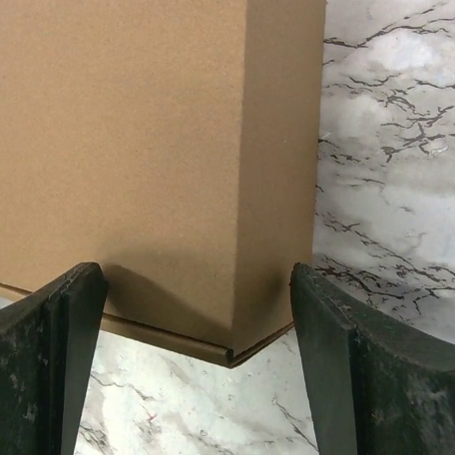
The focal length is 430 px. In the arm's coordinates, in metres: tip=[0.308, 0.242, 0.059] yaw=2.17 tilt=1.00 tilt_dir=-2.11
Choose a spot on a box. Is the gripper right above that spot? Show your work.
Box: pixel (128, 86)
Going straight down, the gripper lands at: (195, 272)
Error right in the picture ≈ -0.013 m
Error up in the picture ≈ 0.062 m
Picture right, in the arm's axes = (cos(yaw), sin(yaw)) = (cos(2.17), sin(2.17)) = (-0.564, 0.826)
Picture up, in the arm's axes = (-sin(yaw), cos(yaw)) = (-0.826, -0.564)
Move = error right · picture right + error up · picture up = -0.013 · (-0.564, 0.826) + 0.062 · (-0.826, -0.564) = (-0.044, -0.046) m
New position = tip + move = (0.308, 0.242) + (-0.044, -0.046) = (0.264, 0.196) m
Length of the move = √((-0.044)² + (-0.046)²) = 0.064 m
Lined up (within 0.02 m)? 0.064 ≥ 0.02, so no
